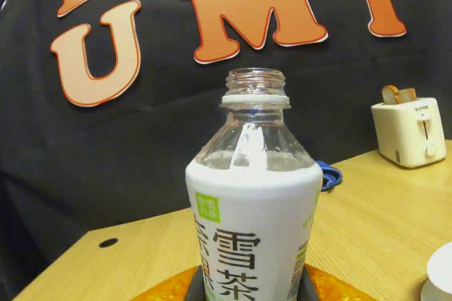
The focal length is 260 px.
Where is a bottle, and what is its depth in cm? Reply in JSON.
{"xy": [251, 173], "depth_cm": 8.7}
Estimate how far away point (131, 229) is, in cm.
56.4
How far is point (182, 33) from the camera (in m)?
0.517
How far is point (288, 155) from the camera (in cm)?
9.4
